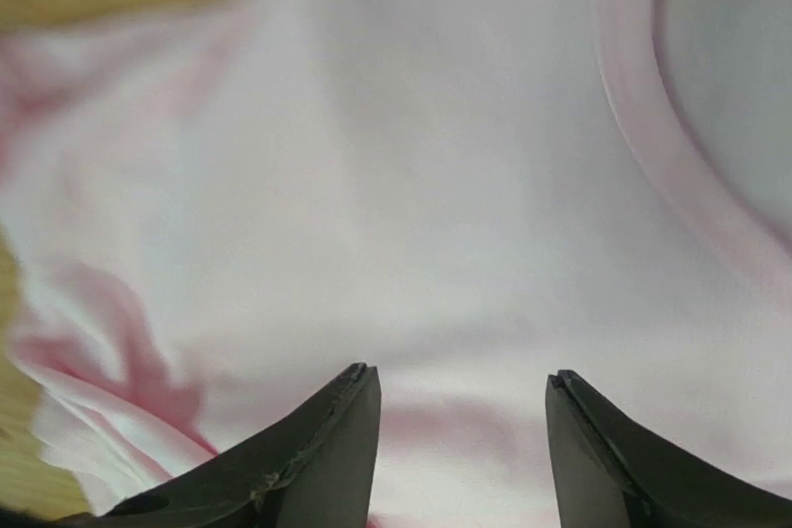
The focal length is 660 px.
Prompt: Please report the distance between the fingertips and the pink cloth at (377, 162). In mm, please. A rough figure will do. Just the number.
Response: 85

